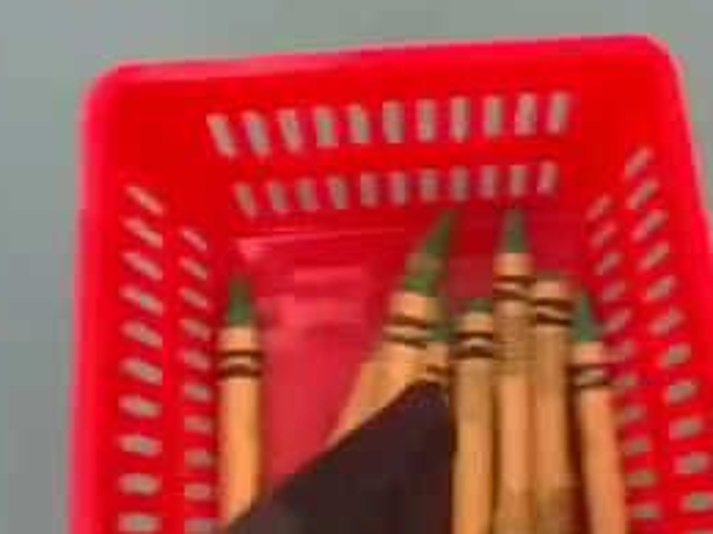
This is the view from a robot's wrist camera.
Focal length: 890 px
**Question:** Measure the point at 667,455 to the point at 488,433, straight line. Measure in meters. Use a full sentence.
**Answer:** The real-world distance between the point at 667,455 and the point at 488,433 is approximately 0.041 m.

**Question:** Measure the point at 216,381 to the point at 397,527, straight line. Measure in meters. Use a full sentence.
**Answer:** The real-world distance between the point at 216,381 and the point at 397,527 is approximately 0.139 m.

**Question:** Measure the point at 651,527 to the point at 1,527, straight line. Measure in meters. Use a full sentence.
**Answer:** The real-world distance between the point at 651,527 and the point at 1,527 is approximately 0.145 m.

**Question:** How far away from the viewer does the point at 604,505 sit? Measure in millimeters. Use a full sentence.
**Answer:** In camera coordinates, the point at 604,505 has a depth of 193 mm.

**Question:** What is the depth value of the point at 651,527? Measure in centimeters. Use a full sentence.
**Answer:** The point at 651,527 has a depth from the camera of 18.9 cm.

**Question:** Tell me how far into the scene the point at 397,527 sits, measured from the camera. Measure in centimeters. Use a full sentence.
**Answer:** The depth of the point at 397,527 is 7.4 cm.

